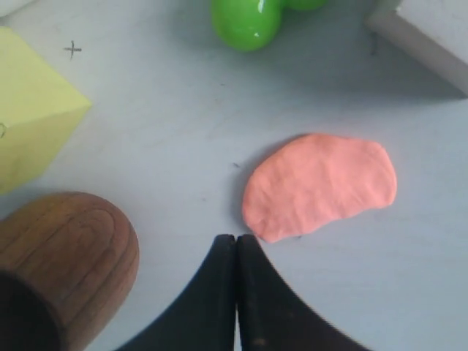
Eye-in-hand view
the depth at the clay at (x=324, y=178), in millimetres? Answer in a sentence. The clay at (x=324, y=178) sits 174 mm from the camera.
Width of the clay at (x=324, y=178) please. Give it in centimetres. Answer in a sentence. Measured across, the clay at (x=324, y=178) comes to 4.5 cm.
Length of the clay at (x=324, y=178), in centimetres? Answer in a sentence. The longest visible dimension of the clay at (x=324, y=178) is 7.6 cm.
